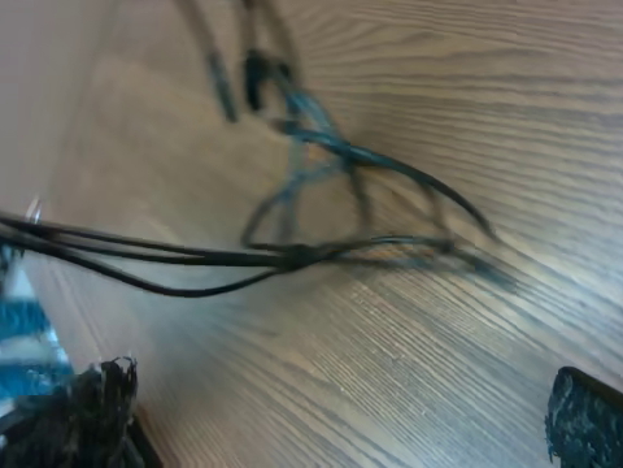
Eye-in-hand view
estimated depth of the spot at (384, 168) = 33.4cm.
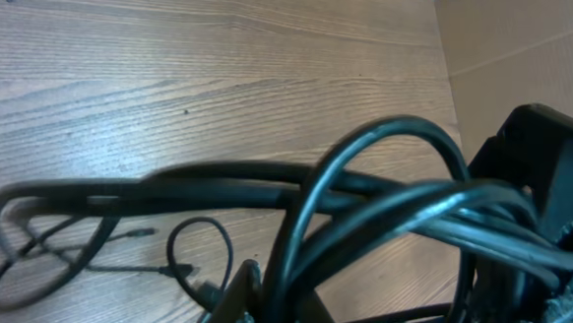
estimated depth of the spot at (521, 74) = 76.4cm.
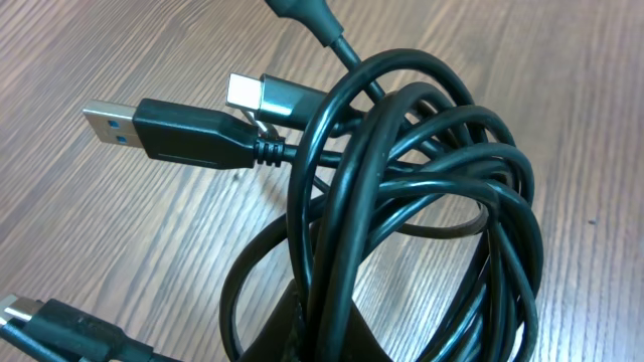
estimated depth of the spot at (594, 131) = 31.4cm.
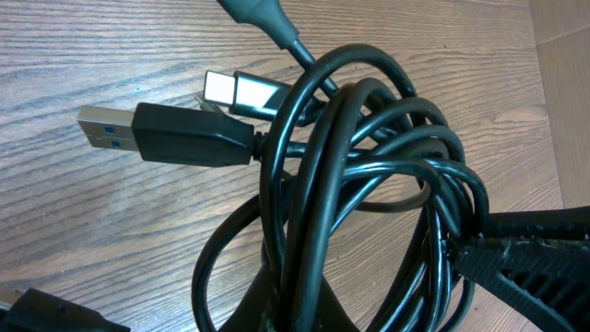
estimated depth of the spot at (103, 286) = 20.4cm.
